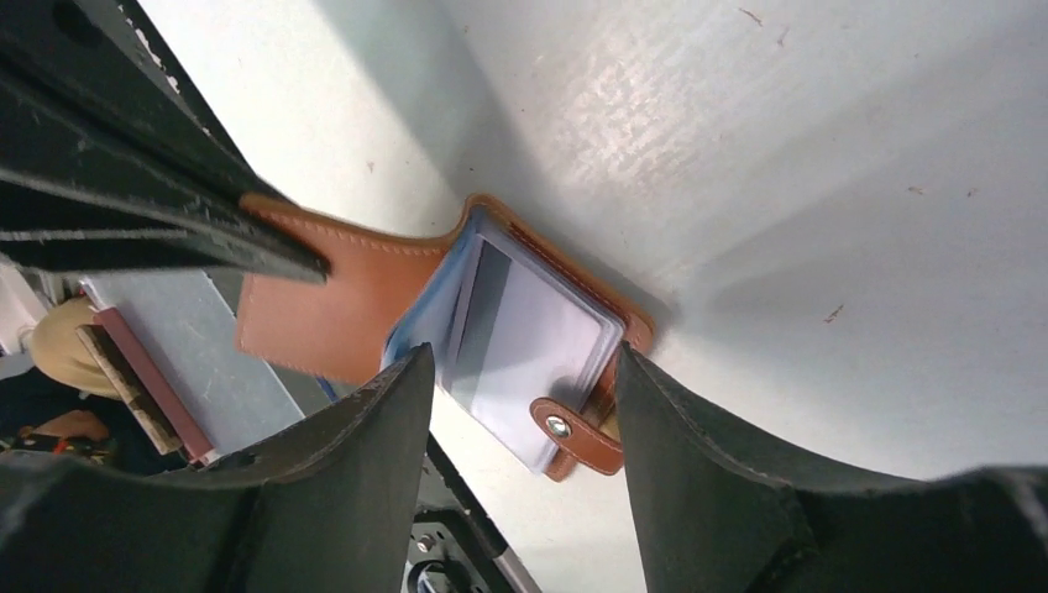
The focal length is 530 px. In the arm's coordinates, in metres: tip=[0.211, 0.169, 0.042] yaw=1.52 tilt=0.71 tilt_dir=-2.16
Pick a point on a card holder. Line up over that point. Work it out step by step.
Card holder: pixel (314, 328)
Going straight down, the gripper lands at: (572, 316)
Error right in the image ~ -0.075 m
Error up in the image ~ -0.013 m
Image right, in the arm's axes = (cos(yaw), sin(yaw)) = (cos(1.52), sin(1.52)) = (0.051, 0.999)
Image up, in the arm's axes = (-sin(yaw), cos(yaw)) = (-0.999, 0.051)
Move = error right * image right + error up * image up = -0.075 * (0.051, 0.999) + (-0.013) * (-0.999, 0.051) = (0.009, -0.076) m
Target = tip + move = (0.211, 0.169) + (0.009, -0.076) = (0.220, 0.093) m
Length of the move = sqrt(0.009**2 + (-0.076)**2) = 0.077 m
Lined up before moving (within 0.02 m)? 0.077 >= 0.02, so no
